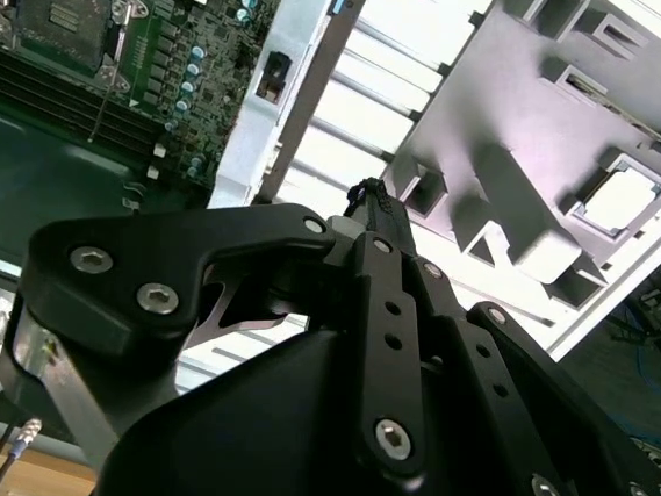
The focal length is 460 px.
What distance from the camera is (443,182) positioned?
0.354 metres

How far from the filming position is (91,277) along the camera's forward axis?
73mm

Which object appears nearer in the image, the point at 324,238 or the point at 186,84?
the point at 324,238

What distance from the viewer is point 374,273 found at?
4.17 inches

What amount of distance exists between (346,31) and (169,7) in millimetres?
121

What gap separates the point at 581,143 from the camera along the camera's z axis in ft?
1.156

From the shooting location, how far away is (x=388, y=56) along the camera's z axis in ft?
1.095

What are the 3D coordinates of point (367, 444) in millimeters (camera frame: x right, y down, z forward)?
(5, 26, 61)

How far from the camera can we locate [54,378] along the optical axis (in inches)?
3.03

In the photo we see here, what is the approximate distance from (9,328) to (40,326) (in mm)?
12

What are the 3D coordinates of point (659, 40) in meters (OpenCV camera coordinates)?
(0.230, -0.145, 0.309)

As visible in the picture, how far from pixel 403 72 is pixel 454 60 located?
1.48 inches

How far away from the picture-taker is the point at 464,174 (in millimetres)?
374

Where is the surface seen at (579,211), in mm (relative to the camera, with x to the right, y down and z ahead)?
(205, -30, 371)

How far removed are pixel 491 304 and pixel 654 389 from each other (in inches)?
78.53

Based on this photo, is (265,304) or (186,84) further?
(186,84)

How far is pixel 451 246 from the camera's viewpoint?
16.45 inches

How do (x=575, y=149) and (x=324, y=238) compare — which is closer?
(x=324, y=238)

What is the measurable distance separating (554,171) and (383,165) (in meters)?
0.139

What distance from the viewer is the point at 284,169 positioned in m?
0.368

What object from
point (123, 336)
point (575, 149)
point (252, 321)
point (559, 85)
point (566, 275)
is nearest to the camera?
point (123, 336)

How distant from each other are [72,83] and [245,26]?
13.8 centimetres

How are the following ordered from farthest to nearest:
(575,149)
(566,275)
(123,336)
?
(566,275) > (575,149) > (123,336)
